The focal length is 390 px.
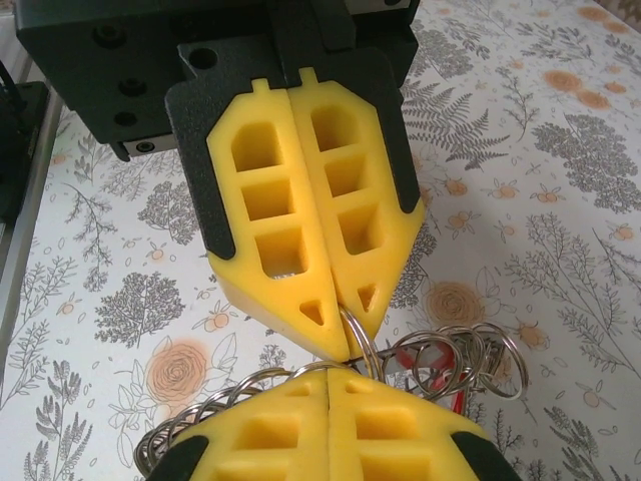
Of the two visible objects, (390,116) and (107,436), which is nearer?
(390,116)

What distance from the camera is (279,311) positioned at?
8.4cm

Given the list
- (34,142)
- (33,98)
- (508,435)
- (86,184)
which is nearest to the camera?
(508,435)

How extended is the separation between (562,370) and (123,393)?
0.284 m

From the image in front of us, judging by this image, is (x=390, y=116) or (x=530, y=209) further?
(x=530, y=209)

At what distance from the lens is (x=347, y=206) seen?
0.089m

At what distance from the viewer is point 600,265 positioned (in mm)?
298

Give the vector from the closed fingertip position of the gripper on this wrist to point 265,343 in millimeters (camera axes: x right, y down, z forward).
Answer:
(-40, 34, 172)

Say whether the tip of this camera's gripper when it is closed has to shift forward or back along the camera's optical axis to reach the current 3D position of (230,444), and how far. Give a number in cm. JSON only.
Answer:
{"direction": "back", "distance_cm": 3.1}

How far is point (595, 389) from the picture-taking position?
0.245 metres

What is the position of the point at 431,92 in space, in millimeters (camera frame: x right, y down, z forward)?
(118, -161, 426)

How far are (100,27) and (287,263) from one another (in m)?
0.066

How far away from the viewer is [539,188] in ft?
1.128

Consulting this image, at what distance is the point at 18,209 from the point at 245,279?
1.168 ft

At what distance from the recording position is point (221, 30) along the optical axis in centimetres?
9.2

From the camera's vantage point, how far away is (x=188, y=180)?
0.082 meters

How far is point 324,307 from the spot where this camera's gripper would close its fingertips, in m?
0.022

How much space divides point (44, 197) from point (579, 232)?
0.459m

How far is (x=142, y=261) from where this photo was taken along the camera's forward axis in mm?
305

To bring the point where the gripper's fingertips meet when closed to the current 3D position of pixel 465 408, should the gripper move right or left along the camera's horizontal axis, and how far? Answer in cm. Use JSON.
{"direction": "right", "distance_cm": 8.5}

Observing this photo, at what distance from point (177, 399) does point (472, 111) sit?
0.377m

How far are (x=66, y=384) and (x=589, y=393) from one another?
0.335m

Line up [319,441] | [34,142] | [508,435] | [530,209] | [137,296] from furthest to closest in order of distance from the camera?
1. [34,142]
2. [530,209]
3. [137,296]
4. [508,435]
5. [319,441]

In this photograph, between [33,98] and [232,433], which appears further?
[33,98]

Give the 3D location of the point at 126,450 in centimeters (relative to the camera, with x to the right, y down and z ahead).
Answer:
(-11.6, 12.4, 22.9)

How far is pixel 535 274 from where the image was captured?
0.294 metres

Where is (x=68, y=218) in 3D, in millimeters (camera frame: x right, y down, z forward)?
(-217, -18, 330)
